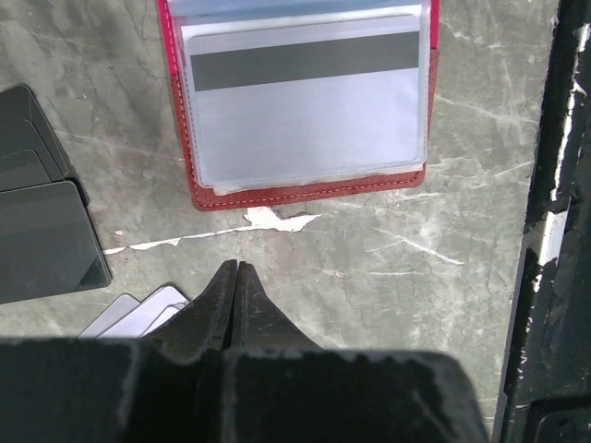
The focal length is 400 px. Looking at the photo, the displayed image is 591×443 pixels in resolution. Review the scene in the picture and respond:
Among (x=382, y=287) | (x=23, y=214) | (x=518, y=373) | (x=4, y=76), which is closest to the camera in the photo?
(x=4, y=76)

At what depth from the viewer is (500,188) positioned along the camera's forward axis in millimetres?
197

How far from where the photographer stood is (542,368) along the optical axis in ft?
0.827

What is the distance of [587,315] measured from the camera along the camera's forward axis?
0.238 m

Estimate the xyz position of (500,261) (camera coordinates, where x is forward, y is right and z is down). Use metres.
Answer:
(0.215, 0.105, 0.021)

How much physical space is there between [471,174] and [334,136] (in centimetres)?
7.3

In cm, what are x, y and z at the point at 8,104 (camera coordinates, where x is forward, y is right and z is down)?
(14.5, -11.2, -4.6)

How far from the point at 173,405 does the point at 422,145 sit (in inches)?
5.83

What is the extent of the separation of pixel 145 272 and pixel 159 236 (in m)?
0.021

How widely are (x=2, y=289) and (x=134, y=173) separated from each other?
3.47 inches

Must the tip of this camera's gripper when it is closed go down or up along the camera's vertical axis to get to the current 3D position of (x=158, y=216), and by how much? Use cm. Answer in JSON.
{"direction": "up", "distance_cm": 2.1}

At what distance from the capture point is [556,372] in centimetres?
25.5

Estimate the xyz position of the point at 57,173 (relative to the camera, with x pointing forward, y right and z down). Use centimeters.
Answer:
(15.9, -10.0, -2.0)

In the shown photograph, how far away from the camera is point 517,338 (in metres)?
0.240

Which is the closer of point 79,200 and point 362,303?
point 79,200

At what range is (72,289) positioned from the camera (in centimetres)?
18.0

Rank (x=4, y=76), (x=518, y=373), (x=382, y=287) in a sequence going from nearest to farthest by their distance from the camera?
1. (x=4, y=76)
2. (x=382, y=287)
3. (x=518, y=373)

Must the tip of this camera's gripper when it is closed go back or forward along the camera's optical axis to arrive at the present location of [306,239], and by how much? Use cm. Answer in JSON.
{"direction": "forward", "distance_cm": 4.4}

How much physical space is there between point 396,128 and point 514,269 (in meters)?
0.111

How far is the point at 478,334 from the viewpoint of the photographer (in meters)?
0.235

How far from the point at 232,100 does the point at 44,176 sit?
86mm

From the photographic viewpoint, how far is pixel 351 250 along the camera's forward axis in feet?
0.651

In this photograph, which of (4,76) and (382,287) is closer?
(4,76)

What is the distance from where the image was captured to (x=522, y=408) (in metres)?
0.265

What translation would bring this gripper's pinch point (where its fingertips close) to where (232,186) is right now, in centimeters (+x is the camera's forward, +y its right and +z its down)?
(1.5, -0.6, -3.3)

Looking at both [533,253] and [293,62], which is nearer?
[293,62]

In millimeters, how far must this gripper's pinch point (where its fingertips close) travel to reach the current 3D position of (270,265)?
48
